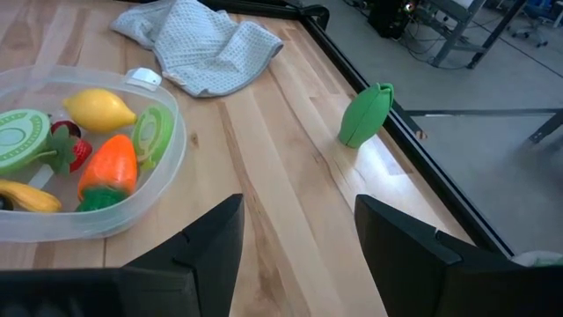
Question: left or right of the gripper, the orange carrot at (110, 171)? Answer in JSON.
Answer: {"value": "left"}

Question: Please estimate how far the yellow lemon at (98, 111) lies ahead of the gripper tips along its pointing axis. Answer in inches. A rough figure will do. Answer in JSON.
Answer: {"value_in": 7}

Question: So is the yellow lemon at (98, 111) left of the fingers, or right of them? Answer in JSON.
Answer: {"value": "left"}

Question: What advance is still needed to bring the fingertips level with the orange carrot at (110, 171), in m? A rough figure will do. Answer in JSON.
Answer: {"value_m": 0.11}

